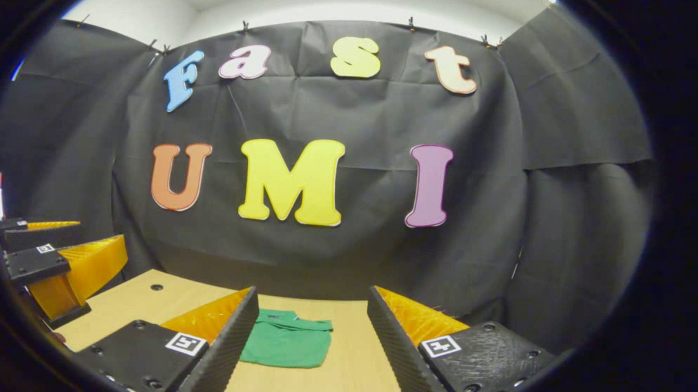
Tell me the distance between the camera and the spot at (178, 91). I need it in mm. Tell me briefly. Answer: Close to 692 mm.
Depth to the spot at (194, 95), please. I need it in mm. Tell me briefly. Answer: Looks like 696 mm.
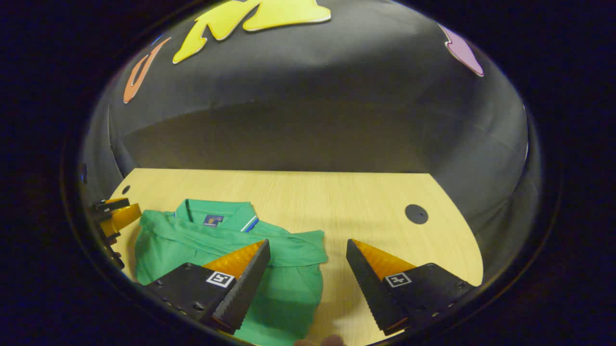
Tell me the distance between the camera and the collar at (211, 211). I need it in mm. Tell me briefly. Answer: Close to 223 mm.
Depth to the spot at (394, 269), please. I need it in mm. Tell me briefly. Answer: Looks like 76 mm.
